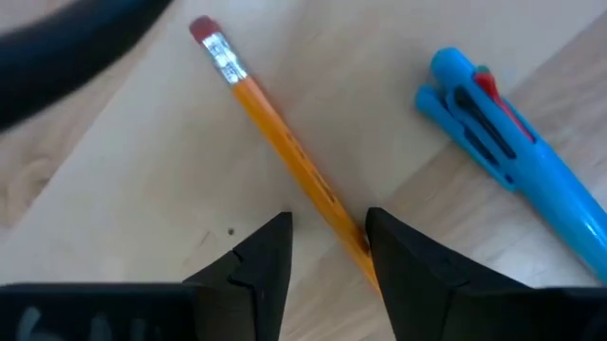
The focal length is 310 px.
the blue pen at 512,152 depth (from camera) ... 9 centimetres
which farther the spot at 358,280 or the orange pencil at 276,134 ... The spot at 358,280
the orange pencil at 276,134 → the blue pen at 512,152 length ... 7 centimetres
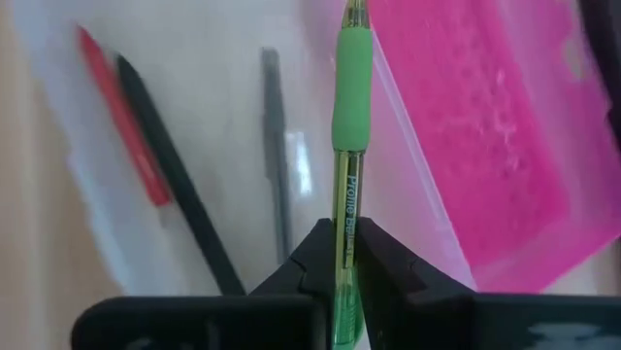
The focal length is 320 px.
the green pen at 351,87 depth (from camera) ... 9 centimetres
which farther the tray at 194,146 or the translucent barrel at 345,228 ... The tray
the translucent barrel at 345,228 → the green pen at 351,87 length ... 4 centimetres
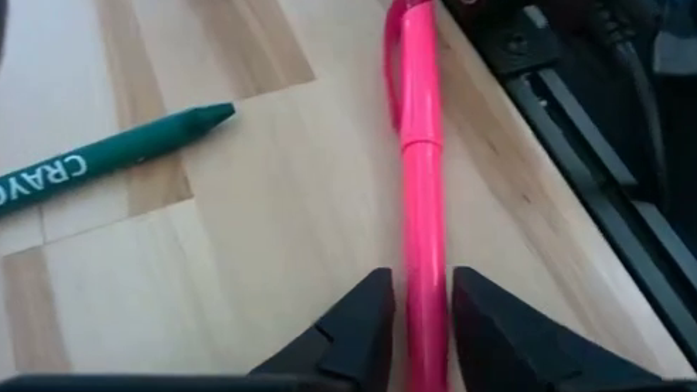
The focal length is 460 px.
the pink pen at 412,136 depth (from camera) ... 10 centimetres
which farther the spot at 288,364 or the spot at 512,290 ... The spot at 512,290
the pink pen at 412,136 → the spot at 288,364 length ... 6 centimetres
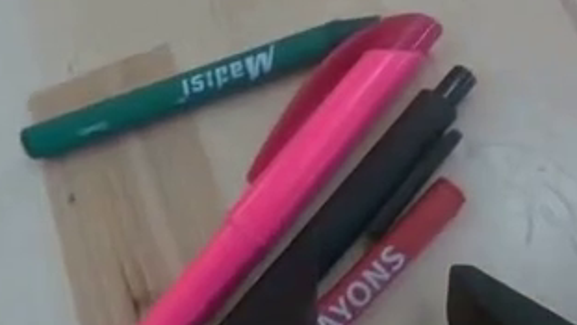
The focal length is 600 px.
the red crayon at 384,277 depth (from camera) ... 12 centimetres
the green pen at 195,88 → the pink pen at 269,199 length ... 3 centimetres
